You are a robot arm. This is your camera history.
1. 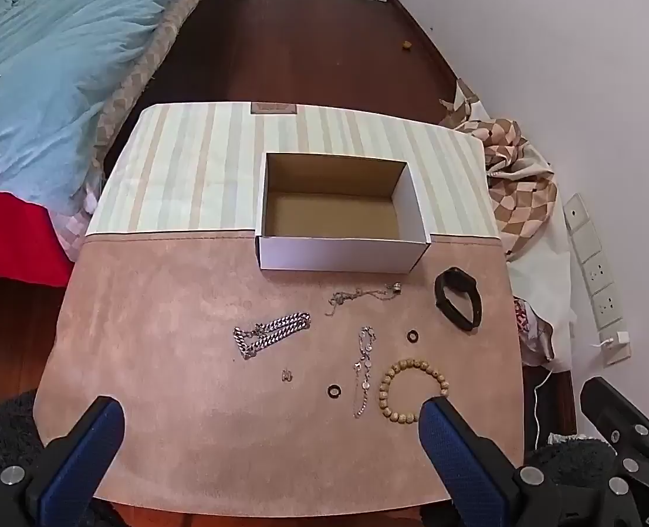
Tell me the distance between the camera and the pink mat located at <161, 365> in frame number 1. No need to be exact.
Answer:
about 0.34 meters
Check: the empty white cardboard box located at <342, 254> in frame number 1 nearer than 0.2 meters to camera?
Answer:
no
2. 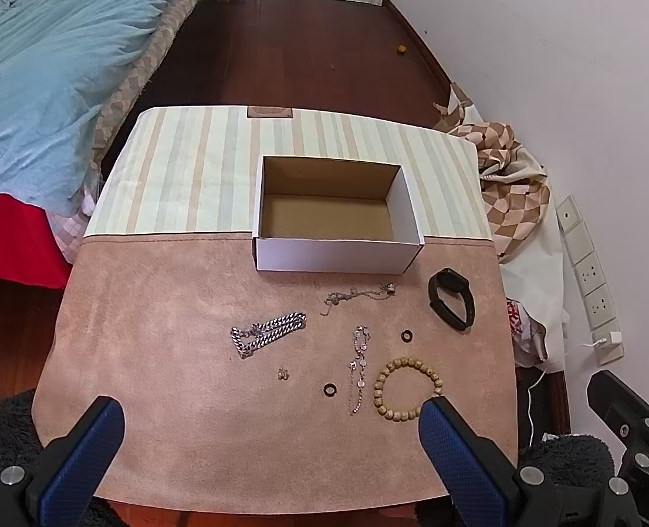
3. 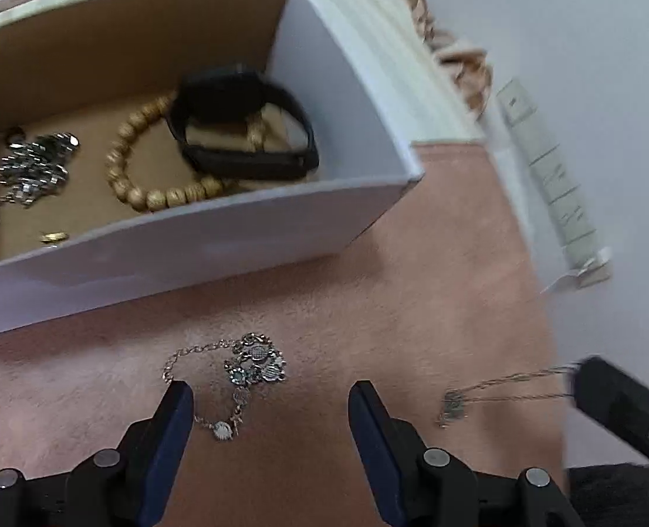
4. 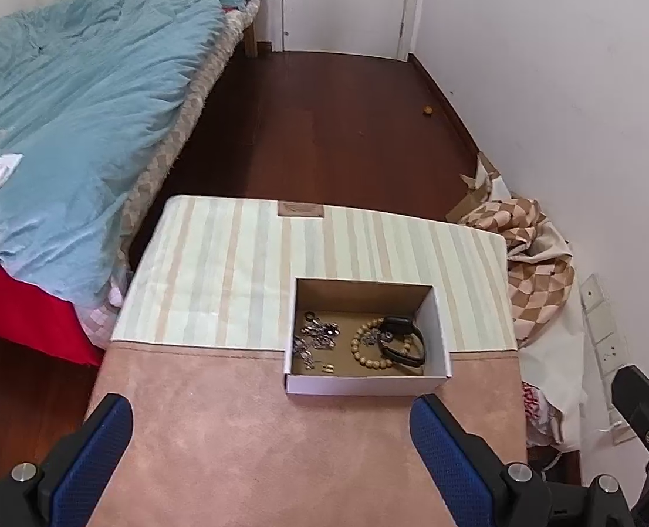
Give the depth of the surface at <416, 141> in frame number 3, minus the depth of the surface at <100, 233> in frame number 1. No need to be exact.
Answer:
-0.18 meters
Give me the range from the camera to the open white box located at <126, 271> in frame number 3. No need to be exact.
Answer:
about 0.10 meters
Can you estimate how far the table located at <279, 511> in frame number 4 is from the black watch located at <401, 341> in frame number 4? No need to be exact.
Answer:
about 0.26 meters
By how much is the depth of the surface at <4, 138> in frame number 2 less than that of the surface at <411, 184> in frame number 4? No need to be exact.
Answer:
1.05 meters
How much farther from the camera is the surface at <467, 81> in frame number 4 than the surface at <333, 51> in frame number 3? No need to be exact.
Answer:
1.37 meters
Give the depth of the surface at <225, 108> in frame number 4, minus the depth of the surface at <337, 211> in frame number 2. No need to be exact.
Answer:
1.14 meters
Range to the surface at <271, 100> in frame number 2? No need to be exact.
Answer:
about 1.28 meters
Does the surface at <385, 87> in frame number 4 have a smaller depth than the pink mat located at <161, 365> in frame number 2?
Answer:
no
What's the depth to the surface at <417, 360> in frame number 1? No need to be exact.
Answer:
about 0.38 meters
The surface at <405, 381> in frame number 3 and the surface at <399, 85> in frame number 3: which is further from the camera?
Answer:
the surface at <399, 85> in frame number 3
